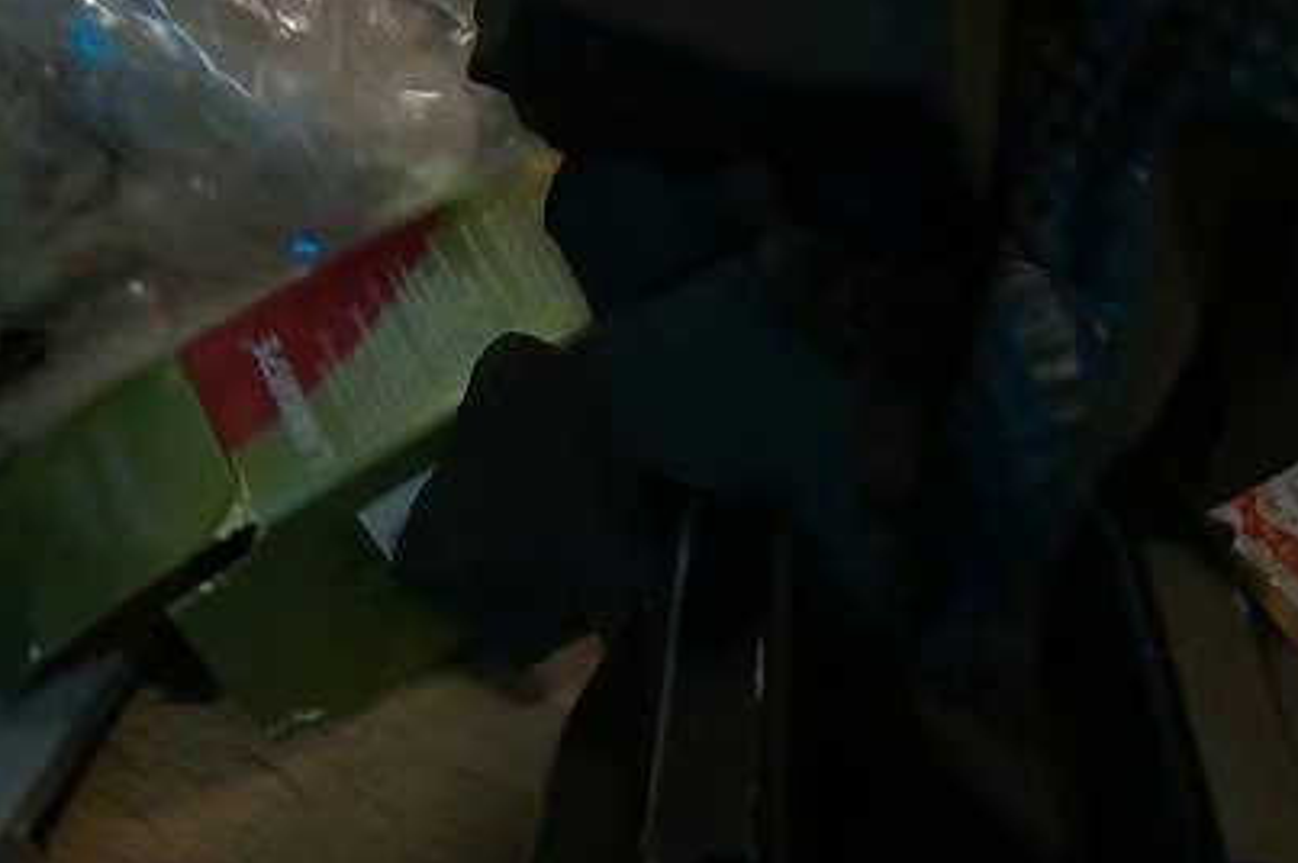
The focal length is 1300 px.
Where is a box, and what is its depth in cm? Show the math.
Pixel: (207, 494)
Edge pixels: (215, 330), (411, 674)
Size in pixels = √((411 - 215)² + (674 - 330)²) = 396 px
Real size ≈ 4.8 cm
Depth = focal length · real size / size in pixels = 1300 · 4.8 / 396 = 15.8 cm
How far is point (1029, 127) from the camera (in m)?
0.079
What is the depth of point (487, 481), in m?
0.112
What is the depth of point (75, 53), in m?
0.152
